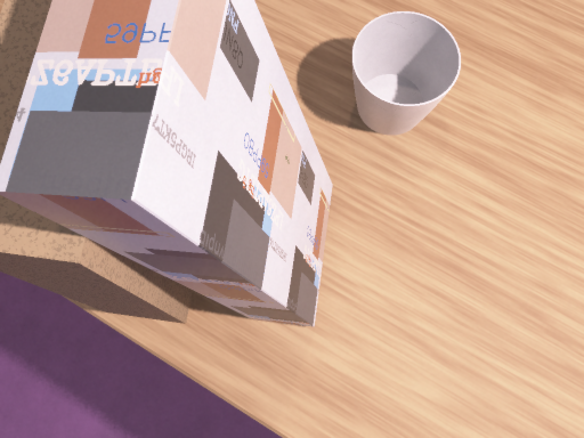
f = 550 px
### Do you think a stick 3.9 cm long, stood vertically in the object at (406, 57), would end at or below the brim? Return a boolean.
True

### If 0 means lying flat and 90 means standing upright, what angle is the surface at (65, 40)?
13°.

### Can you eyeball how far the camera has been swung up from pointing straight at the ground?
17°.

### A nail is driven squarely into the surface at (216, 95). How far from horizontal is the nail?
13°.

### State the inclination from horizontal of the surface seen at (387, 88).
0°.

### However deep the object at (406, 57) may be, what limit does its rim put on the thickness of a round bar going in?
6.6 cm.

